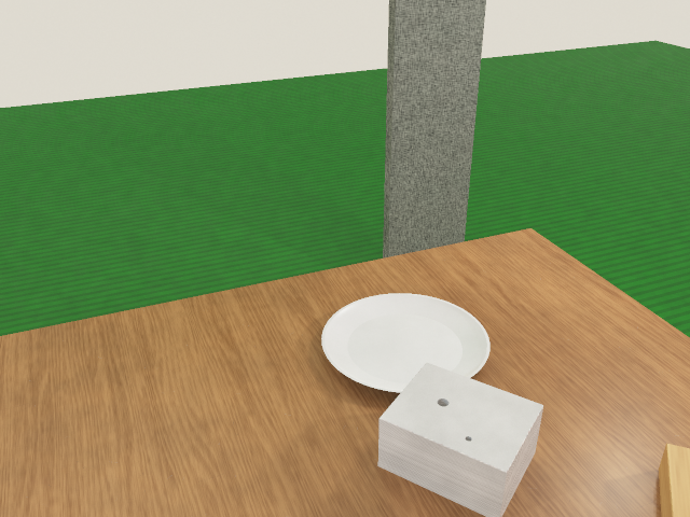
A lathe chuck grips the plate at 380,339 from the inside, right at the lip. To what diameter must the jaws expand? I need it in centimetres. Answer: Approximately 16.6 cm.
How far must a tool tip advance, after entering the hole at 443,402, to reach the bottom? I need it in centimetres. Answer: Approximately 0.6 cm.
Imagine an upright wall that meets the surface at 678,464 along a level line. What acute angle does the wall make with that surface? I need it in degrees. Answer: Approximately 90°.
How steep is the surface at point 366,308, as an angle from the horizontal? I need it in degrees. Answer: Approximately 24°.
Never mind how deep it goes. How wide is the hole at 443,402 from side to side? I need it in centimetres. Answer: Approximately 1.0 cm.
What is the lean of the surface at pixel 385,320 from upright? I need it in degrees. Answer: Approximately 89°.
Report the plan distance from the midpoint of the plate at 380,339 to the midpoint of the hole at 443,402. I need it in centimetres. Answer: Approximately 14.4 cm.
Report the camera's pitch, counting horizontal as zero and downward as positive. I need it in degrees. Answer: Approximately 29°.
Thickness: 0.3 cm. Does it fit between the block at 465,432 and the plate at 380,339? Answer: Yes.
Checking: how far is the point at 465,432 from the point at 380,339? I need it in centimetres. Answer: Approximately 20.2 cm.
